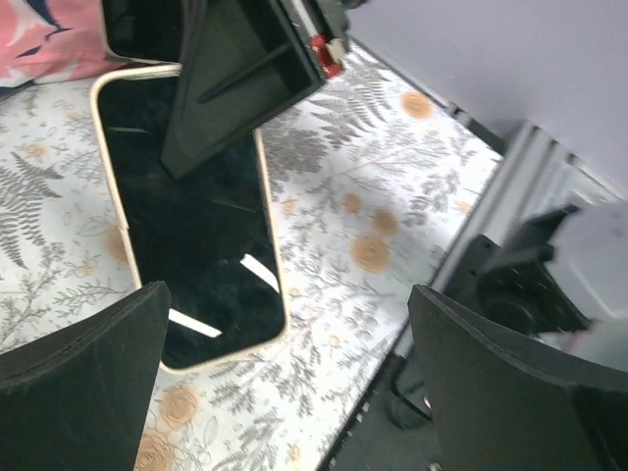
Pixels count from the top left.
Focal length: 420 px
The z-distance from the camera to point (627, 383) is 6.8 centimetres.
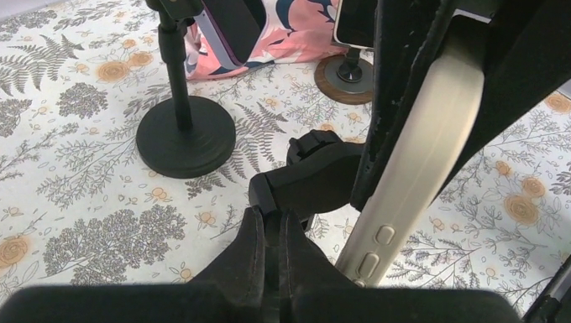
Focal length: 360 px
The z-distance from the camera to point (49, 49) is 48.6 centimetres.
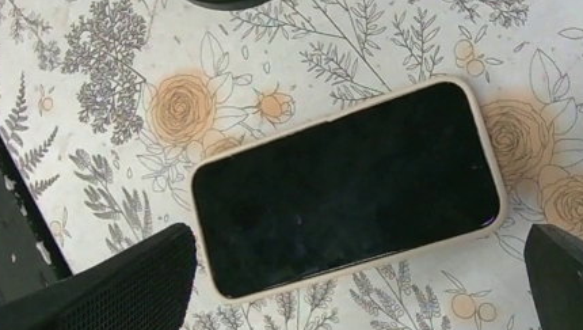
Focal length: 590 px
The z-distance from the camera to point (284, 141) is 29.0 centimetres.
